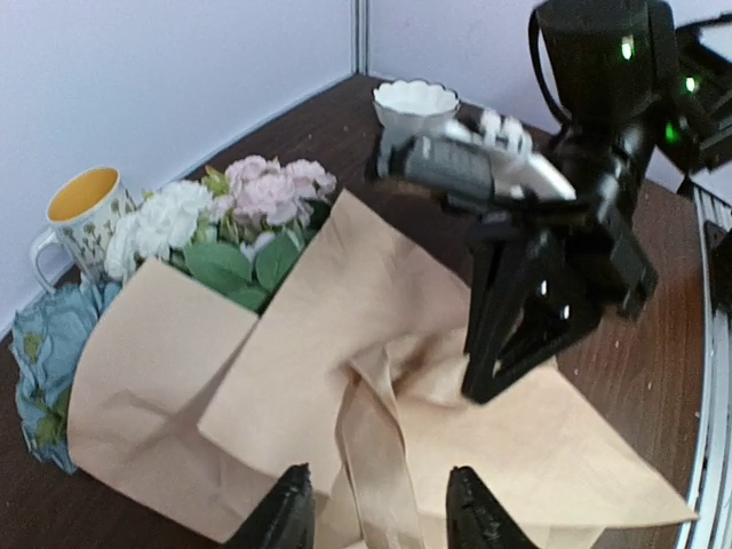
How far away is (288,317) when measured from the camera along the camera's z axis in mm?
240

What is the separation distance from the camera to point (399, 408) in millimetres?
198

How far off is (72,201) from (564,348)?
1.434ft

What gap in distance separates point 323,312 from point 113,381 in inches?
5.77

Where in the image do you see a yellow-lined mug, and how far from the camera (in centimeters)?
(78, 206), 30.5 centimeters

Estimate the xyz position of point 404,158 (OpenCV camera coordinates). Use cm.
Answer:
(1.1, -5.0, 14.4)

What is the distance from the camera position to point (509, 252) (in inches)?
6.88

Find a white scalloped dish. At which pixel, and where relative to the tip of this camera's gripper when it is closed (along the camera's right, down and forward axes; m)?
(414, 103), offset (0.063, -0.356, 0.495)

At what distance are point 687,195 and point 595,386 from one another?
1.698ft

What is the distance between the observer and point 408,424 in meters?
0.196

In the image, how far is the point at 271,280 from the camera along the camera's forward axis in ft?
0.835

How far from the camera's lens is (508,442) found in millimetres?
207

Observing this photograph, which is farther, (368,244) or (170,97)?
(170,97)

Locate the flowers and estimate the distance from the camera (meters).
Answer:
(257, 195), 0.330 meters

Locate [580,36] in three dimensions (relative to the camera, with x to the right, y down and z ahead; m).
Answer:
(0.091, -0.111, 0.130)

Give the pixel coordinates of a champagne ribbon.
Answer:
(378,452)

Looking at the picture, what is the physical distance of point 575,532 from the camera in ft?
0.729

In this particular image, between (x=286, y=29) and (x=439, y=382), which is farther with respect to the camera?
(x=286, y=29)

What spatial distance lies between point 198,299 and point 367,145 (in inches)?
14.91

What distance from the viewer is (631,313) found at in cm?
15.7

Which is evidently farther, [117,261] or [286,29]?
[286,29]
